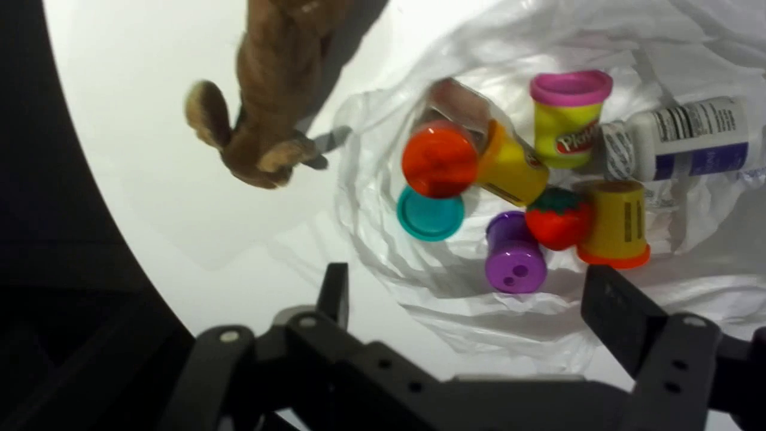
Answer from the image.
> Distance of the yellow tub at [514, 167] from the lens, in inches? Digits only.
12.3
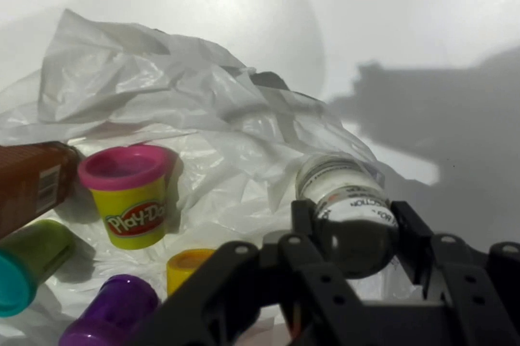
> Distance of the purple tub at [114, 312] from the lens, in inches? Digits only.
9.8
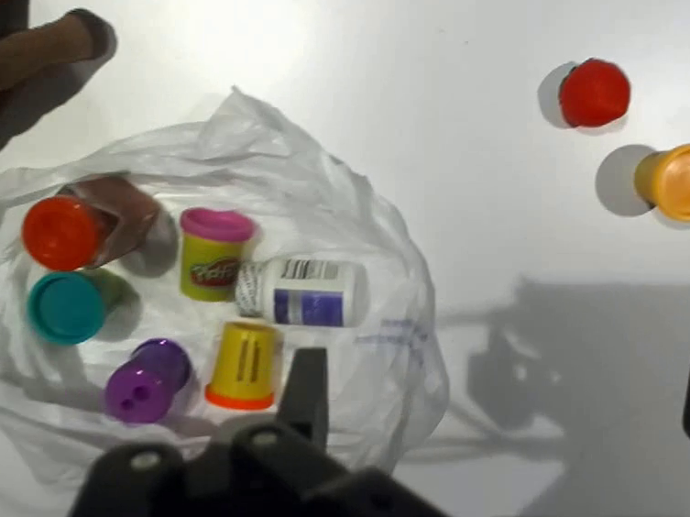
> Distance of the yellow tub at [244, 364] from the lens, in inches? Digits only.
18.8
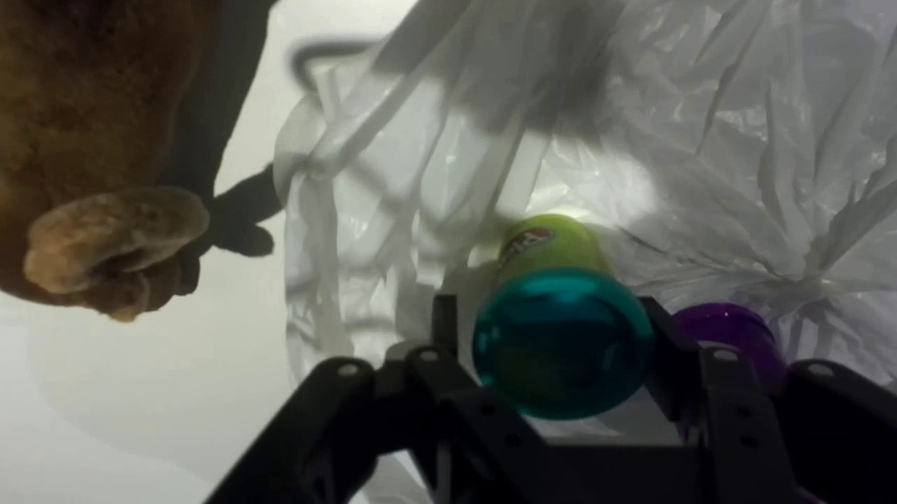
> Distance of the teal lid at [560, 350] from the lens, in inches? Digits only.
5.6
